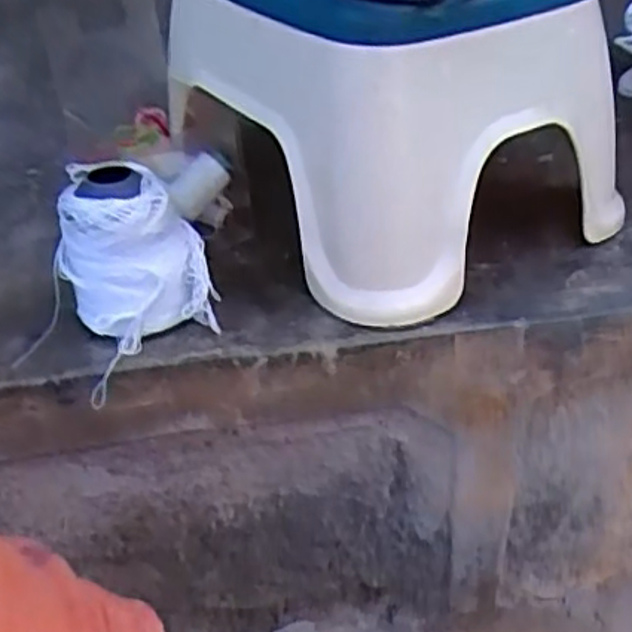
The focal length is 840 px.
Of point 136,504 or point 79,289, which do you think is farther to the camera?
point 136,504

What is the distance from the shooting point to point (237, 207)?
65.8 centimetres

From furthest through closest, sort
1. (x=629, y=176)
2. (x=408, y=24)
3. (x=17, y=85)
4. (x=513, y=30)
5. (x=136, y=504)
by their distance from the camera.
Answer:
(x=17, y=85) → (x=629, y=176) → (x=136, y=504) → (x=513, y=30) → (x=408, y=24)

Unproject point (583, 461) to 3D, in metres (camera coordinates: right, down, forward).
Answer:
(0.209, 0.114, 0.633)

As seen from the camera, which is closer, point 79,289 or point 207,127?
point 79,289

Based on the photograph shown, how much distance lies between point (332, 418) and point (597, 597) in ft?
1.15

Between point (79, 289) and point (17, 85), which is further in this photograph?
point (17, 85)

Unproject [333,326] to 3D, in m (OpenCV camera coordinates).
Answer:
(0.012, 0.007, 0.546)

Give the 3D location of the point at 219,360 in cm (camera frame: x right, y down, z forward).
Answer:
(-5.9, 2.9, 53.0)

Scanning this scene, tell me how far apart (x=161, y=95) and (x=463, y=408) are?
32.8 cm

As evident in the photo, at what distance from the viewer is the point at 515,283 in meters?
0.58

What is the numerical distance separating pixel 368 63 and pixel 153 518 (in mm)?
343

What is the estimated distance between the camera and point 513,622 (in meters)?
0.73

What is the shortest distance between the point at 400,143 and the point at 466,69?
78 mm

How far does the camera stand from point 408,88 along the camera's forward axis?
0.52 metres

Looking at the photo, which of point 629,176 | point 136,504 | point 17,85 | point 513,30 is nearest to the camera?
point 513,30

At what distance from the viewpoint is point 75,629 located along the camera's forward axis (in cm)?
27.8

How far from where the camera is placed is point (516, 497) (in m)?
0.64

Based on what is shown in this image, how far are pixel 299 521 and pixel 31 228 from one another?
303mm

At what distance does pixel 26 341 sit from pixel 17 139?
358 mm

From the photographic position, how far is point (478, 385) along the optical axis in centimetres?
55.6

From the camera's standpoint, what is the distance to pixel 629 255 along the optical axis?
59.0cm

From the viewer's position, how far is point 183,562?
2.111ft
